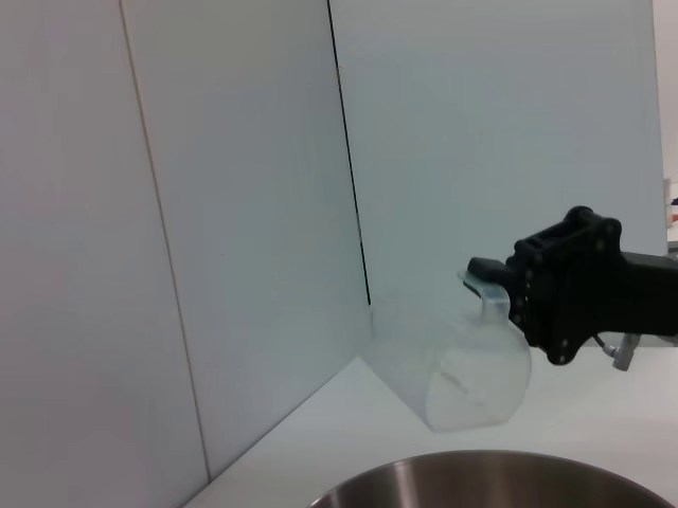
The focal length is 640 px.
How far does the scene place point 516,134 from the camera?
829 mm

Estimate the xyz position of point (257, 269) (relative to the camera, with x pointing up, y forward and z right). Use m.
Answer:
(-0.014, 0.708, -0.081)

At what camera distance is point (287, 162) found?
0.77 metres

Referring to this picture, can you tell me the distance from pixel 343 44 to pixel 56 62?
1.610 feet

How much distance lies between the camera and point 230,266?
2.172 feet

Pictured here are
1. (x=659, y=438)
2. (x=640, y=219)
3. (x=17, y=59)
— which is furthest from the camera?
(x=640, y=219)

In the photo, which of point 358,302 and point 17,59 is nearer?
point 17,59

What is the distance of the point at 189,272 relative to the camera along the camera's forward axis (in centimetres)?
60.6

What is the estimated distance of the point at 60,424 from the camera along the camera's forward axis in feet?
1.56

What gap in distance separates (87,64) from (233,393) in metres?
0.34

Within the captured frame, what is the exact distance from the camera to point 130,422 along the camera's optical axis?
0.54m

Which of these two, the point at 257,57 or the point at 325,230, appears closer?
the point at 257,57

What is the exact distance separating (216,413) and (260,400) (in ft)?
0.25

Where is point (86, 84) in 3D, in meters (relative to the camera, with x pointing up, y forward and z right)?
(0.134, 0.504, -0.190)

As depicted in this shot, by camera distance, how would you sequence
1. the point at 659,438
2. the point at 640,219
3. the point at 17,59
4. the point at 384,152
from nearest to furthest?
the point at 17,59 < the point at 659,438 < the point at 640,219 < the point at 384,152

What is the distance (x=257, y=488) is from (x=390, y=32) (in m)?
0.60

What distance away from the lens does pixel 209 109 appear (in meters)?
0.64

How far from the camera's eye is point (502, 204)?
2.808 feet

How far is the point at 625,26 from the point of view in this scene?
2.474ft

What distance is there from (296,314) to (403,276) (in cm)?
22.0

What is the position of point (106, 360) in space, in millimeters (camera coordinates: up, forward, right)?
(-83, 515, -179)

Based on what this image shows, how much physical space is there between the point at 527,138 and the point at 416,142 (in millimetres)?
144

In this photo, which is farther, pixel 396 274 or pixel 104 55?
pixel 396 274
